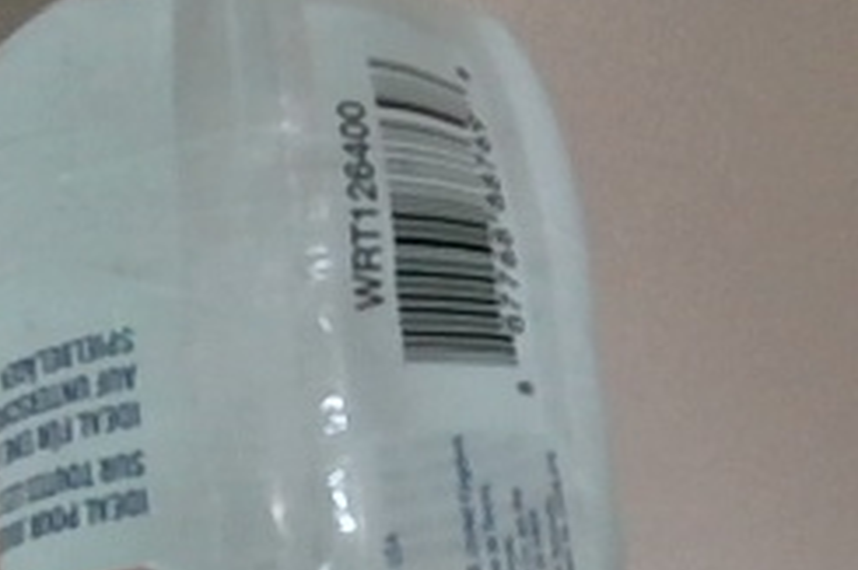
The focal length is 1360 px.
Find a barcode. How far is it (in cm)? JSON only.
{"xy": [446, 197], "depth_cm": 13.3}
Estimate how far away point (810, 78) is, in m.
0.253
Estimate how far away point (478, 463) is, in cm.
12.9
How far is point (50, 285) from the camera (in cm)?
12.5
